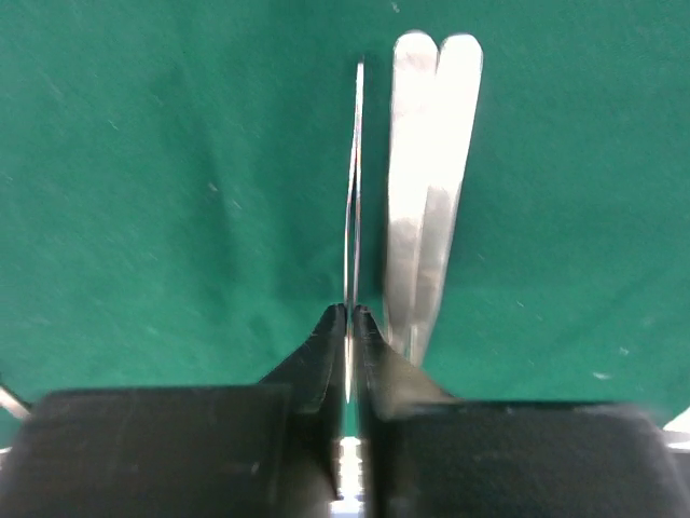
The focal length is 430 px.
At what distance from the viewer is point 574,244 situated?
0.13 m

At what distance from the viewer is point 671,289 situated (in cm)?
14.8

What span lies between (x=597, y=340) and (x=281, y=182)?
0.453 feet

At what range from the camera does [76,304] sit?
158mm

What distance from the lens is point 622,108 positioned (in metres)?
0.10

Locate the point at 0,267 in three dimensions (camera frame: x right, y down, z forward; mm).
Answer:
(-123, 0, 145)

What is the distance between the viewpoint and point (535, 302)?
6.02 inches

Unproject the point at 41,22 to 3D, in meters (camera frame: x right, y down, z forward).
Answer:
(-0.069, -0.054, 0.093)

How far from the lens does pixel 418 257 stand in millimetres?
136

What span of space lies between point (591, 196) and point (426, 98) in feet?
0.19

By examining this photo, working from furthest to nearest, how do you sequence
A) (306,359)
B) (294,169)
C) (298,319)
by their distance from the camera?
(298,319)
(294,169)
(306,359)

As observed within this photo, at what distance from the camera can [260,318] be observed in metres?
0.16

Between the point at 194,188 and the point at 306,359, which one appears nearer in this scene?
the point at 306,359

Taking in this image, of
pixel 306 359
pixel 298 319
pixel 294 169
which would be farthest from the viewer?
pixel 298 319

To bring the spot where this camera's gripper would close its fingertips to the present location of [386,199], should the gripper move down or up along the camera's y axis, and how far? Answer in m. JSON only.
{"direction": "up", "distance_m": 0.037}

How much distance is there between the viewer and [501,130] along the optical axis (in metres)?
0.11

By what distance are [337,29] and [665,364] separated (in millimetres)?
187

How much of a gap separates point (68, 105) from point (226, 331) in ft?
0.31

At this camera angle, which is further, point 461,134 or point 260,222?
point 260,222

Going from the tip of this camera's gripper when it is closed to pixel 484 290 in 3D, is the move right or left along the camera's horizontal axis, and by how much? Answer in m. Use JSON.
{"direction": "right", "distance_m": 0.047}

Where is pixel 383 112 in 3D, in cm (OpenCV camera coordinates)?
(0.7, -3.8, 10.5)

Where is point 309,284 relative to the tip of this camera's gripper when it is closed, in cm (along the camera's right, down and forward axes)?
(-1.4, -1.1, -0.1)

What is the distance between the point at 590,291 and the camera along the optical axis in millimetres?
149

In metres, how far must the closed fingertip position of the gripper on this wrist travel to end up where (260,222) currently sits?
0.04

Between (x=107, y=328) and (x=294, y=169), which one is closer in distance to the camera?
(x=294, y=169)

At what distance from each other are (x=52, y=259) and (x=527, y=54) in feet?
0.51

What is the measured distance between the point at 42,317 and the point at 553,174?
0.19 m
